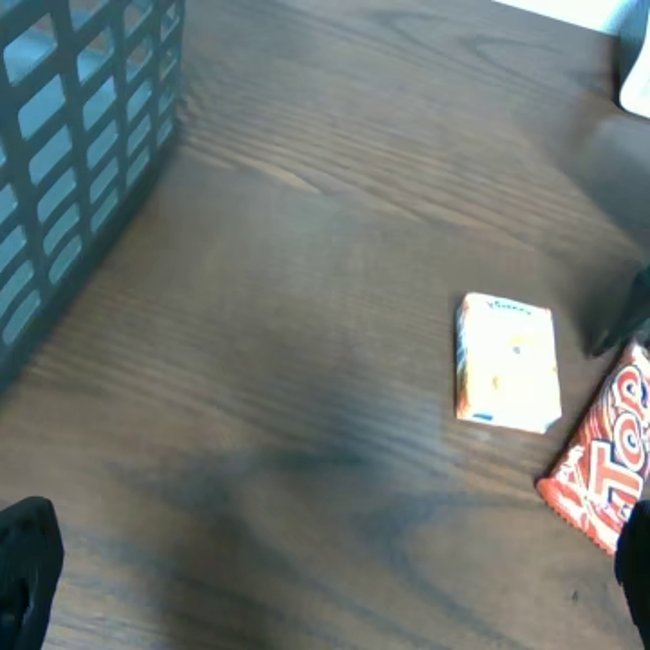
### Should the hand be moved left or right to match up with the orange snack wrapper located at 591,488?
right

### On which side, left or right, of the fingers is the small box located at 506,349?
That's right.

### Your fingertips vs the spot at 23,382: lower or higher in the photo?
In the photo, the fingertips appear lower than the spot at 23,382.

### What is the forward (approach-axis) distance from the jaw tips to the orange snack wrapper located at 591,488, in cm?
The orange snack wrapper located at 591,488: 16.6cm.

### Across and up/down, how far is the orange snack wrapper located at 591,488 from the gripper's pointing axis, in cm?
Move the gripper 13.3cm right and 13.8cm down.

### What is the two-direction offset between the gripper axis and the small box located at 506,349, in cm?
It's 9.4cm right and 8.2cm down.

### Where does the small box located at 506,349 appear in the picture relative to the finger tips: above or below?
The small box located at 506,349 appears above the finger tips in the picture.

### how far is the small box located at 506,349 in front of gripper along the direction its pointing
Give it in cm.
The small box located at 506,349 is 21.6cm ahead.

